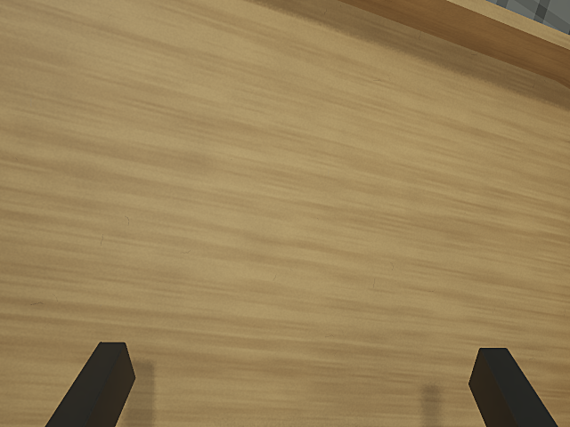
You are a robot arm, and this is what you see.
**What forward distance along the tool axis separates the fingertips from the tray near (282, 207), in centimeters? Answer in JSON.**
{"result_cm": 5.2}

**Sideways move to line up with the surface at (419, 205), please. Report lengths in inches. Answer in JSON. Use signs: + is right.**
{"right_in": 1.9}

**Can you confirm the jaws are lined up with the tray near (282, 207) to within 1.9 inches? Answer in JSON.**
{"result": true}

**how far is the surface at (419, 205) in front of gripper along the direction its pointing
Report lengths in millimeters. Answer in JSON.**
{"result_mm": 69}

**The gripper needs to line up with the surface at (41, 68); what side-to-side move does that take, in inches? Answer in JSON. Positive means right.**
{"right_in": -3.3}

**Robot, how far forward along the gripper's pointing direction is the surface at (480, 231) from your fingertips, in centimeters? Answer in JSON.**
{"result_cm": 7.2}

